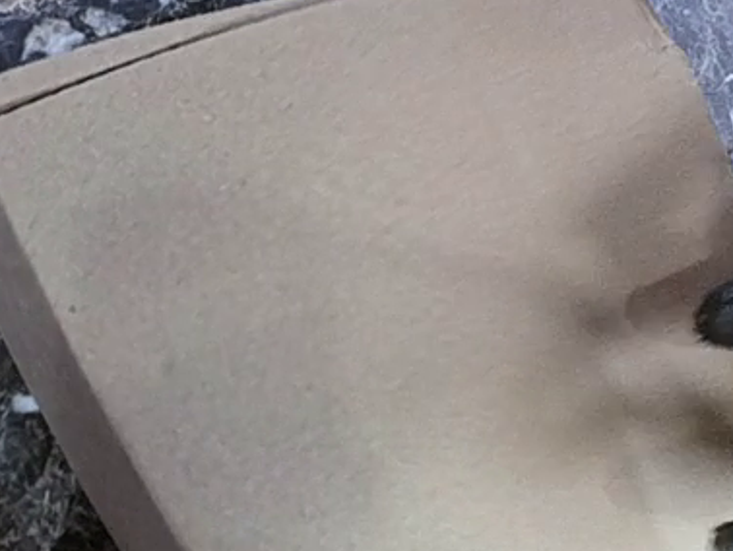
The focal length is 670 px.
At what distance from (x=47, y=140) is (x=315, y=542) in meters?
0.072

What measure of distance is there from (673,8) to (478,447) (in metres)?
0.369

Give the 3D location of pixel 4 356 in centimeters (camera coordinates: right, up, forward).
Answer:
(-7.1, -1.6, 11.7)

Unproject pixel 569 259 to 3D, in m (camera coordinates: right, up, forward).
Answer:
(0.041, 0.003, 0.132)

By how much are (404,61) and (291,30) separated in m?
0.023

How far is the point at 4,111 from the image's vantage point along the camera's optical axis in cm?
8.5

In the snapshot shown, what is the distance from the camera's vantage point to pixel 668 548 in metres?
0.130

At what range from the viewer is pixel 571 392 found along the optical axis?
0.410ft

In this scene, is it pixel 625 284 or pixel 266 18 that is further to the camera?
pixel 625 284

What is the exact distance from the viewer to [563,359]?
126 mm

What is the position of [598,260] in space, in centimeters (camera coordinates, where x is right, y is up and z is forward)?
(5.0, 0.3, 13.7)

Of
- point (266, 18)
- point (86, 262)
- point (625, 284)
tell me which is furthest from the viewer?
point (625, 284)

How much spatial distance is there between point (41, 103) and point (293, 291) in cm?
4.8

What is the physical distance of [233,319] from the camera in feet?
0.313

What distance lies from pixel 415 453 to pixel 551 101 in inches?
3.21

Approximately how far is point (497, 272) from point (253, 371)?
51 millimetres

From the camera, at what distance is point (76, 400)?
0.290ft

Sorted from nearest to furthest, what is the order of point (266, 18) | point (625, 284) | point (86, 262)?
point (86, 262) < point (266, 18) < point (625, 284)

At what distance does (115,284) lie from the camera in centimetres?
8.8

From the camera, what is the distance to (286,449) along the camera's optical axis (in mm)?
95

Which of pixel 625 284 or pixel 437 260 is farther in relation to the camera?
pixel 625 284

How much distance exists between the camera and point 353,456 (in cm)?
10.0
